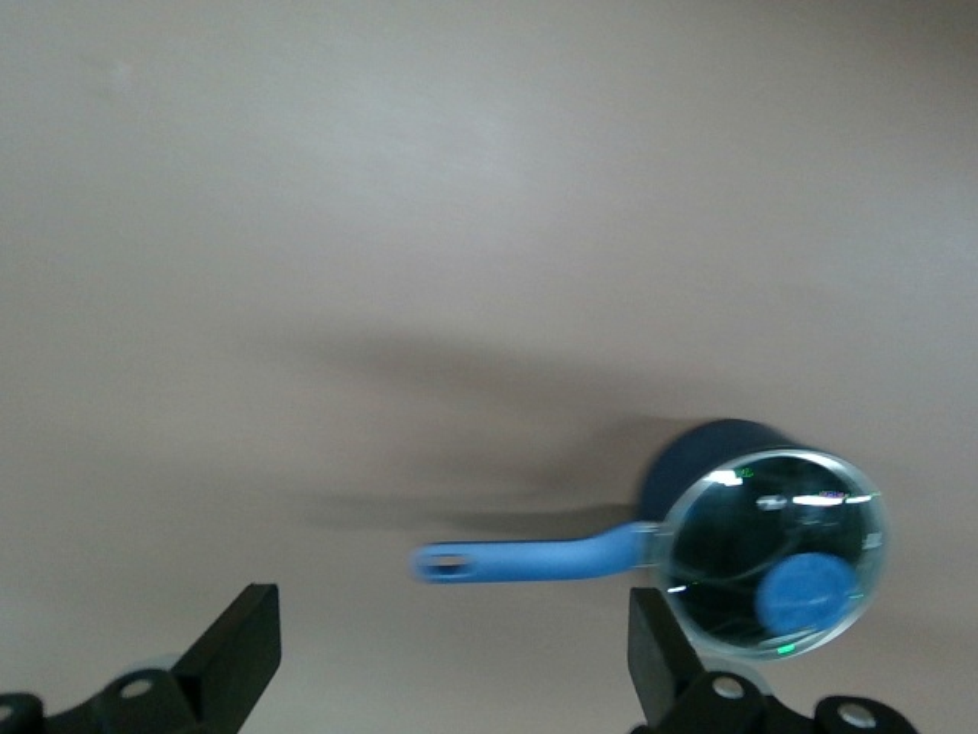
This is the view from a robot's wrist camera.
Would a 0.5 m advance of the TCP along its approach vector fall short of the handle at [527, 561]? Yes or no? no
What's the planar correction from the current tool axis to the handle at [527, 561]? right by 0.033 m and down by 0.086 m
